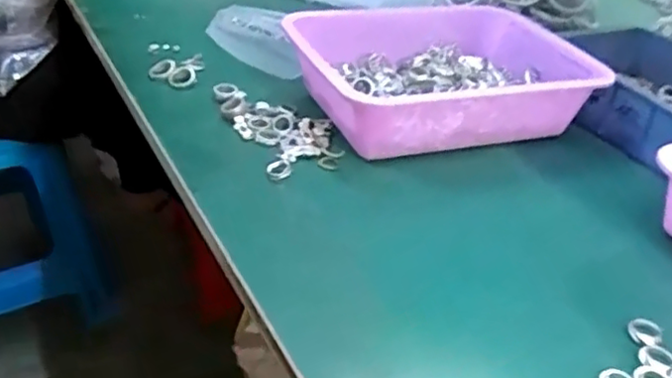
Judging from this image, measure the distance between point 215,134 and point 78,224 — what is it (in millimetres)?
668

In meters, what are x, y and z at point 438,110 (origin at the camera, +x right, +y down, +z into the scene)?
(0.094, -0.071, 0.596)

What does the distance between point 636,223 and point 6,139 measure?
3.048 ft

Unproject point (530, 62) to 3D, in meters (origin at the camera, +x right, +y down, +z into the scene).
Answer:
(0.225, -0.147, 0.758)

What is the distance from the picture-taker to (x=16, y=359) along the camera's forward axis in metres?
1.197

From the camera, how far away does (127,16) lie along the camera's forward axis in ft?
2.807

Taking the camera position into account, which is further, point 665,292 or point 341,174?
point 341,174

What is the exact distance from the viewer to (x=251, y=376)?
4.158ft

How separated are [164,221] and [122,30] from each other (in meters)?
0.568

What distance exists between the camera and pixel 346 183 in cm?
58.8

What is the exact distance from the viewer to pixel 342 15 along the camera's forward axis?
72.7cm

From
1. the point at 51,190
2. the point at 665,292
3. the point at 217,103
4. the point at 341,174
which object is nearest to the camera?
the point at 665,292

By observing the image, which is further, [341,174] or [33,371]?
[33,371]

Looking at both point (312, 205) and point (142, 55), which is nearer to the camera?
point (312, 205)

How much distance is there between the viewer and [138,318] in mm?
1233

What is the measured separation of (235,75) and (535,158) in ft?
1.079

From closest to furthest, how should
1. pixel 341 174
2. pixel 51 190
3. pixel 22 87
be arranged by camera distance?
pixel 341 174, pixel 22 87, pixel 51 190

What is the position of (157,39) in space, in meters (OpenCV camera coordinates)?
(-0.218, -0.182, 0.791)

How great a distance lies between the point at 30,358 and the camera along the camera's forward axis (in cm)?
120.0

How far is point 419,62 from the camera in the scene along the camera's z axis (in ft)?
2.415

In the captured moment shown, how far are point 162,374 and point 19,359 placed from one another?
261 millimetres

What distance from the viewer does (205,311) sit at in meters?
1.245

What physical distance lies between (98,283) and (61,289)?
0.221 feet
